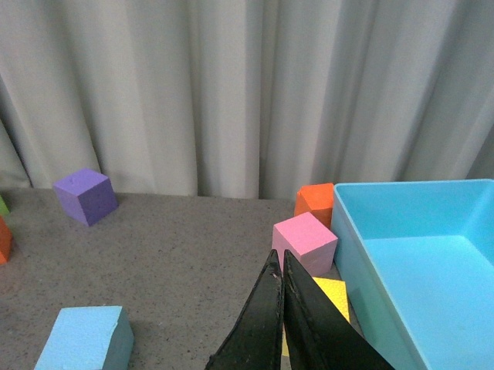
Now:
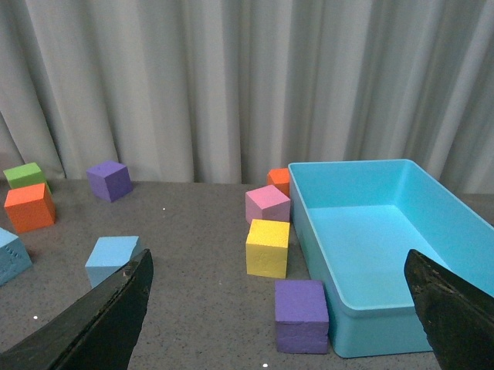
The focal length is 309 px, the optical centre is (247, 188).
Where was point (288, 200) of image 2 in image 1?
[334, 238]
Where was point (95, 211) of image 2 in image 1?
[66, 240]
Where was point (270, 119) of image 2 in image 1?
[300, 116]
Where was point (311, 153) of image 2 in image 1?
[347, 160]
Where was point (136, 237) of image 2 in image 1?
[118, 308]
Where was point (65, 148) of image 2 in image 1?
[27, 150]
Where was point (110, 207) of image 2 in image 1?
[87, 235]
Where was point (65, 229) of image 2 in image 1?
[23, 270]
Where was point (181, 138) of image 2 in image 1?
[181, 140]
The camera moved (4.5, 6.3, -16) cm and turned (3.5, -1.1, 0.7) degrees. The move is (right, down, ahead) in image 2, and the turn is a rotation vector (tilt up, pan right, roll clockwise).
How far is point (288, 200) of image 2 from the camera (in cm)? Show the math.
Same point in image 1: (334, 238)
Lens distortion: small
With the camera's turn undone = (334, 238) rotated by (-3.5, 1.1, -0.7) degrees = (342, 257)
Shift in y = 257 - 200 = 57 px
Pixels from centre = 257 - 188 = 69 px
Depth = (focal length * move down - pixels from centre * move ahead) / shift = (309 * 6.3 - 69 * (-16)) / 57 = (1946.7 - (-1104)) / 57 = 3050.7 / 57 = 53.5 cm
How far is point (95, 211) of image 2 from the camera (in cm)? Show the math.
Same point in image 1: (66, 240)
Lens distortion: small
With the camera's turn undone = (66, 240) rotated by (-3.5, 1.1, -0.7) degrees = (72, 261)
Shift in y = 261 - 211 = 50 px
Pixels from centre = 261 - 188 = 73 px
Depth = (focal length * move down - pixels from centre * move ahead) / shift = (309 * 6.3 - 73 * (-16)) / 50 = (1946.7 - (-1168)) / 50 = 3114.7 / 50 = 62.3 cm
